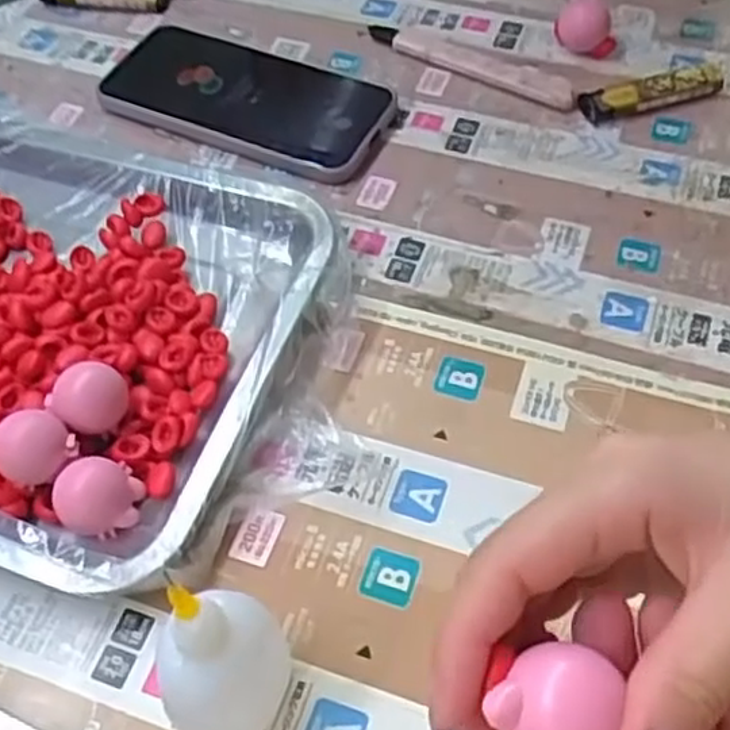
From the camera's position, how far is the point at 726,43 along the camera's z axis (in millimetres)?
524

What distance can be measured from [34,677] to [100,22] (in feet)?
1.365

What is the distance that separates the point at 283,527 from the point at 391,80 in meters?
0.287

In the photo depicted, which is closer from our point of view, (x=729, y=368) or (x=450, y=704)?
(x=450, y=704)

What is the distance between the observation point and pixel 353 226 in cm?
44.7

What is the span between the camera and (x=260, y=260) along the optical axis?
41.7 centimetres

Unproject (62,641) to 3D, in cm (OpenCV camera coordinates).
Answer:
(-11.3, 10.3, 33.1)

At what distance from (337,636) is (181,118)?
0.299 m

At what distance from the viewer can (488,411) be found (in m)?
0.381

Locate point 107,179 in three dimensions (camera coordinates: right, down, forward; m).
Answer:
(-0.132, -0.095, 0.450)

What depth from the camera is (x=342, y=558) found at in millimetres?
345

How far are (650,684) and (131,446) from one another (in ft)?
0.777

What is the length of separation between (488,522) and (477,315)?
10.4cm

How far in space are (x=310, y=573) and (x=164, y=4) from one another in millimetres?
405

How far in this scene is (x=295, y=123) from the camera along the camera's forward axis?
1.570ft

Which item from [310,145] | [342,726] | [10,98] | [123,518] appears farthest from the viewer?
[10,98]

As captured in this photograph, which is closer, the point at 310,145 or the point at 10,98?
the point at 310,145

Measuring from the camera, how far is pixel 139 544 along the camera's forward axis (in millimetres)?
345

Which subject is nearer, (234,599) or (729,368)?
(234,599)

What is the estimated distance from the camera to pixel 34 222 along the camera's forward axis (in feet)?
1.551

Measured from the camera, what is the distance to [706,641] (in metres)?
0.186

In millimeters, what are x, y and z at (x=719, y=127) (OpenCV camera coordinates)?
(194, -130, 481)

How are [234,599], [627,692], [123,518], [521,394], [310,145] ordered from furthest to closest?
[310,145], [521,394], [123,518], [234,599], [627,692]
